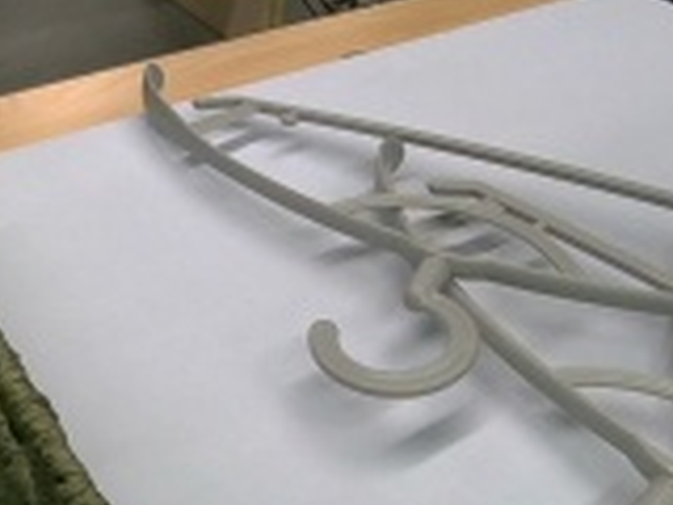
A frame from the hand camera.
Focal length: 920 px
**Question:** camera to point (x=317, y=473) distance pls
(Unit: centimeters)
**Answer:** 33.3 cm

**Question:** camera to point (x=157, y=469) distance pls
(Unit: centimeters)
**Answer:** 32.6 cm

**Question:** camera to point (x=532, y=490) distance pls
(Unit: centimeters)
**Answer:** 34.0 cm

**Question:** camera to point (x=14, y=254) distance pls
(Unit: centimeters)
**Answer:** 41.1 cm

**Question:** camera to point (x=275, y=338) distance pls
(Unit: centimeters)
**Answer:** 38.7 cm

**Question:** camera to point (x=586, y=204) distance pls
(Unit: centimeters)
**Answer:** 49.5 cm

